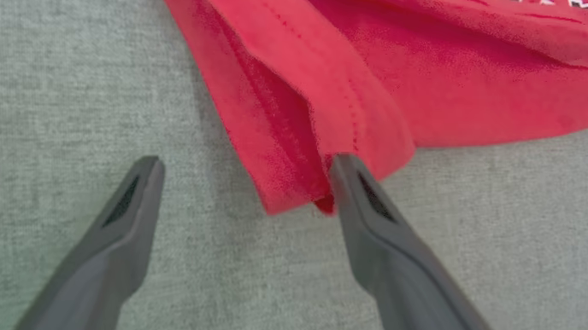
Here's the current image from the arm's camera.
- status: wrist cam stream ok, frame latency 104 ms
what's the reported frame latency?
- The reported frame latency is 104 ms.
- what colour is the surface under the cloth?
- greyish green
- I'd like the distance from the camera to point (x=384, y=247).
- Estimated at 3.1 inches.
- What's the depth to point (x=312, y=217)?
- Looks like 4.9 inches.
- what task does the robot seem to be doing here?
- folding or picking up fabric
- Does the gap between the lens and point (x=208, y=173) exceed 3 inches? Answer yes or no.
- yes
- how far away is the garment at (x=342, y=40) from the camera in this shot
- It's 4.7 inches away.
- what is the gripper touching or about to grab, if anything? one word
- cloth
